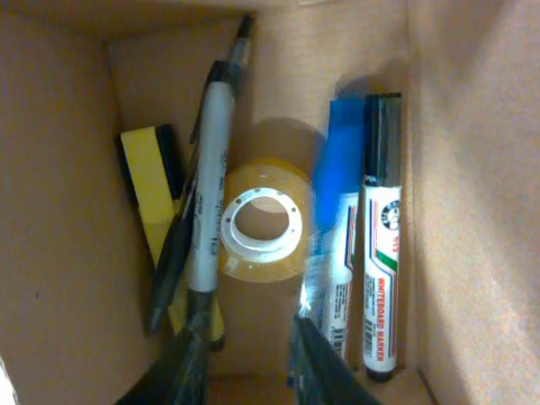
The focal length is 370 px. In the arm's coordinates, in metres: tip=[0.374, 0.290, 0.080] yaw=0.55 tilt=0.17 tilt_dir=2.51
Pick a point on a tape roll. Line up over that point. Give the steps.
Tape roll: pixel (259, 260)
Spot straight below the gripper: (265, 224)
Offset right in the picture ~ -0.001 m
Offset up in the picture ~ -0.012 m
Picture right, in the arm's axes = (cos(yaw), sin(yaw)) = (cos(0.55), sin(0.55)) = (0.853, 0.523)
Picture up, in the arm's axes = (-sin(yaw), cos(yaw)) = (-0.523, 0.853)
Move = offset right * picture right + offset up * picture up = -0.001 * (0.853, 0.523) + (-0.012) * (-0.523, 0.853) = (0.005, -0.011) m
Goal = tip + move = (0.374, 0.290) + (0.005, -0.011) = (0.379, 0.279) m
Length of the move = sqrt(0.005**2 + (-0.011)**2) = 0.012 m
Lined up before the move (within 0.02 m)? 0.012 < 0.02, so yes
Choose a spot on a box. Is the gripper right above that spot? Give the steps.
Box: pixel (34, 77)
Spot straight below the gripper: (265, 224)
Offset right in the picture ~ -0.071 m
Offset up in the picture ~ 0.066 m
Picture right, in the arm's axes = (cos(yaw), sin(yaw)) = (cos(0.55), sin(0.55)) = (0.853, 0.523)
Picture up, in the arm's axes = (-sin(yaw), cos(yaw)) = (-0.523, 0.853)
Move = offset right * picture right + offset up * picture up = -0.071 * (0.853, 0.523) + 0.066 * (-0.523, 0.853) = (-0.095, 0.019) m
Goal = tip + move = (0.374, 0.290) + (-0.095, 0.019) = (0.279, 0.309) m
Length of the move = sqrt((-0.095)**2 + 0.019**2) = 0.097 m
Lined up (within 0.02 m)? 0.097 >= 0.02, so no
